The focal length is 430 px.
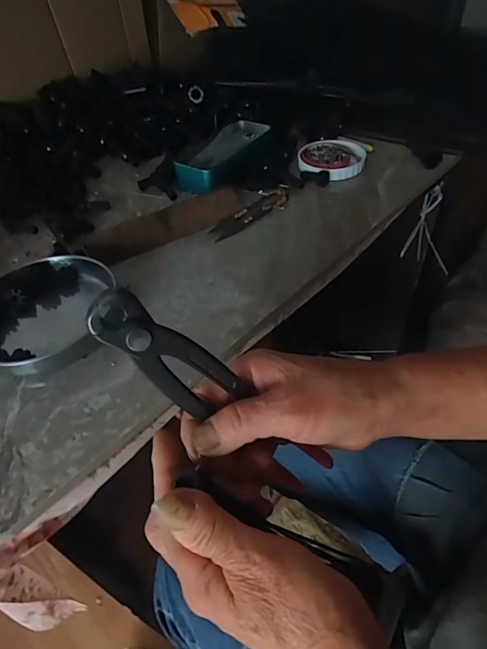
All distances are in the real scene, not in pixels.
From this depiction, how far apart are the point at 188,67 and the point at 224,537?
0.813m

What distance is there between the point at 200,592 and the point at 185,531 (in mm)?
28

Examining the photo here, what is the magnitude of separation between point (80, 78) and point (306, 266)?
0.552m

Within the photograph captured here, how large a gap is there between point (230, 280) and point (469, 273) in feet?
2.899

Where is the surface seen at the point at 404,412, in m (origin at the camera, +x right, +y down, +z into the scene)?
(0.095, 0.052, 0.253)

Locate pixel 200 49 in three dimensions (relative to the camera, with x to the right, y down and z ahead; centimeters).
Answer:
(-7.8, -49.5, 77.4)

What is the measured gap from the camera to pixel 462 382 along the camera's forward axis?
260 mm

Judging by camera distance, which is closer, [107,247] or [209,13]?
[107,247]

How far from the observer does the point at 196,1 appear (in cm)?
75.7

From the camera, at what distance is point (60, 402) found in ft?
1.136

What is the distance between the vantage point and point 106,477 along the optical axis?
1.041ft

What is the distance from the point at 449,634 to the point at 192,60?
874mm

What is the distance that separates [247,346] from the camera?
0.395 meters

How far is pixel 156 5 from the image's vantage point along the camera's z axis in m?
0.748

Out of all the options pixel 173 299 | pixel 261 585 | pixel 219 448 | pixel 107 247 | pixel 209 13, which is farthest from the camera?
pixel 209 13

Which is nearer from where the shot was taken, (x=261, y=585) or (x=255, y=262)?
(x=261, y=585)

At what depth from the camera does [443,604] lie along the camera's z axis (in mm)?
369

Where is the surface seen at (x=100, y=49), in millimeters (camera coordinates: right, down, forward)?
(-274, -527, 822)

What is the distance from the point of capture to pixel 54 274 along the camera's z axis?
444 millimetres

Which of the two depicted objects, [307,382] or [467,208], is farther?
[467,208]

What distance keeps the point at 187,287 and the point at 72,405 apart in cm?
15.8

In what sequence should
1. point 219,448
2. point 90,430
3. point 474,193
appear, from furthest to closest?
point 474,193 > point 90,430 > point 219,448

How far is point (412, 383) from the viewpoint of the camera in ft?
0.820
